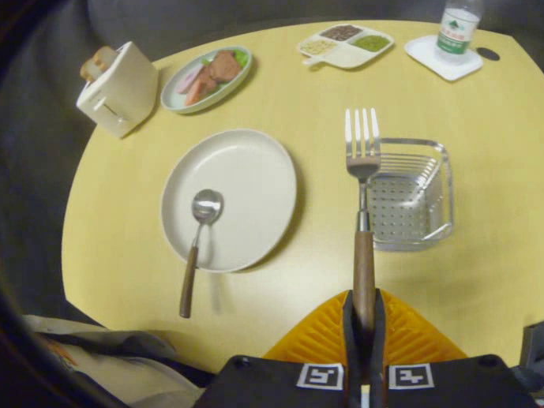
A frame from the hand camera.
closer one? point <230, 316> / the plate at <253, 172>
Point <230, 316>
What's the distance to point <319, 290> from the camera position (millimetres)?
286 millimetres
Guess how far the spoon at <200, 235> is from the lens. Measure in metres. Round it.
0.36 metres
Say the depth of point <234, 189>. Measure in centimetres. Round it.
36 centimetres
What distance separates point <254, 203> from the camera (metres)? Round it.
0.35 metres
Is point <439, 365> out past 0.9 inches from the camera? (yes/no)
Yes
